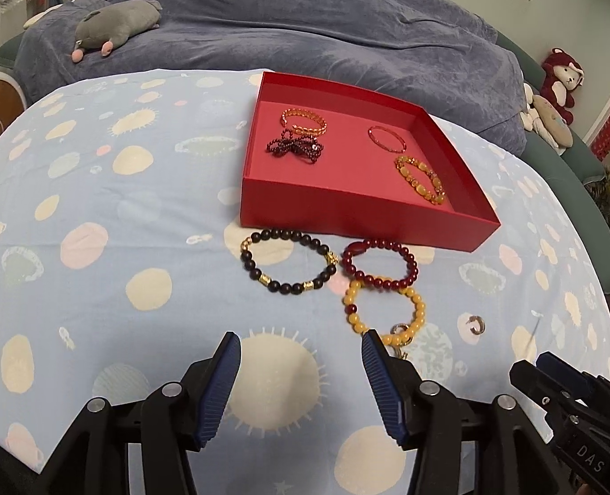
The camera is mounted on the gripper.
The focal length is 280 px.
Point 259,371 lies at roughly 15.3 centimeters from the camera.
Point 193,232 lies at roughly 20.0 centimeters from the camera.
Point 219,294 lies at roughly 17.6 centimeters from the camera.
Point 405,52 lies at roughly 97.2 centimeters from the camera.
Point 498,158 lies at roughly 46.3 centimeters from the camera.
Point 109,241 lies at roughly 17.8 centimeters from the camera.
